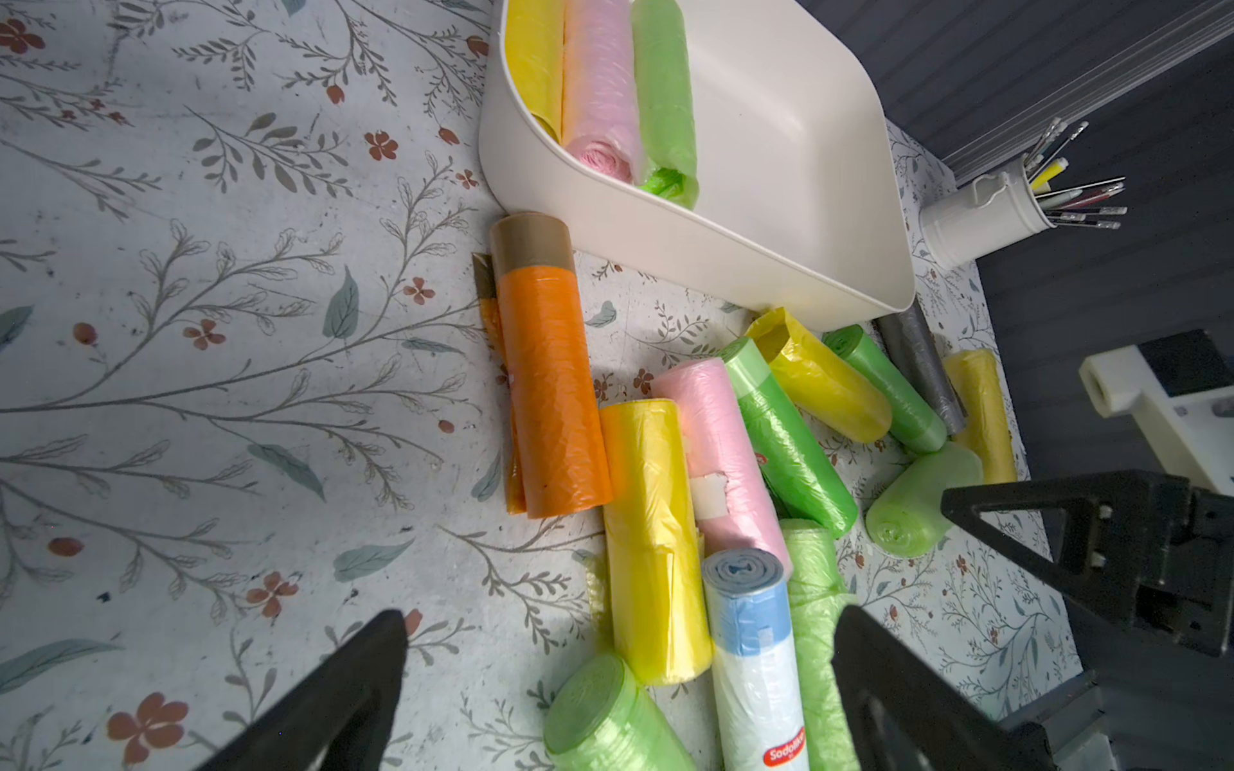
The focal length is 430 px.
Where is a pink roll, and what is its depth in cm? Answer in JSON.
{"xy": [734, 512], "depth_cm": 24.8}
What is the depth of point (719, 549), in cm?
25.1
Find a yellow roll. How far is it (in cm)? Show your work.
Pixel: (662, 640)
Endpoints: (607, 548), (696, 537)
Size in the image = sqrt((696 - 607)^2 + (548 - 537)^2) = 90 px
Physical size ≈ 4.6 cm
Distance = focal length * physical size / size in the image = 430 * 4.6 / 90 = 22.0 cm
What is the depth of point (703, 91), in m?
0.394
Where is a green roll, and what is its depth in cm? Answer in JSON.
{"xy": [803, 480], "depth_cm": 29.7}
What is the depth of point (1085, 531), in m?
0.202
